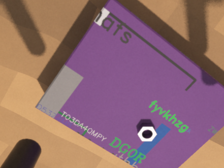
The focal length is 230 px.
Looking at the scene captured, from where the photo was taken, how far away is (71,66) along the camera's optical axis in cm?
12.5

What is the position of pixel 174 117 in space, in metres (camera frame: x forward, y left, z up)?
(0.136, -0.037, -0.020)

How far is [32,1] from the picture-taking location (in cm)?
13.3

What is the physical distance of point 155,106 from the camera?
0.438 feet

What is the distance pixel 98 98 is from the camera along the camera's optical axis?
13.2 centimetres

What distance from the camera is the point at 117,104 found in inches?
5.25

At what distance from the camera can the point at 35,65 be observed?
147 millimetres

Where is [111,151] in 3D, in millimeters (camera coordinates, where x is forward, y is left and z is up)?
(146, 0, -43)

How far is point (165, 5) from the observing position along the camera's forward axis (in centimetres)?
13.3

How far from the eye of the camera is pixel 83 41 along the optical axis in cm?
12.0

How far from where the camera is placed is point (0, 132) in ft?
0.543
